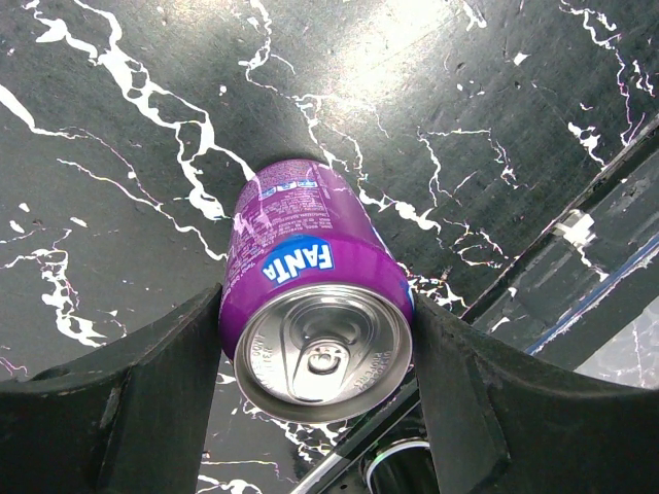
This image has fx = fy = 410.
From the lens, point [173, 425] is about 9.2 centimetres away.
Along the camera's viewing axis, point [448, 430] is 9.7 centimetres out.
From the lens, point [646, 250] is about 28.5 centimetres away.
The distance between the lens and point [408, 301] is 12.5 centimetres.
The vector from point [646, 250] to point [408, 301] has a length of 26.0 centimetres.
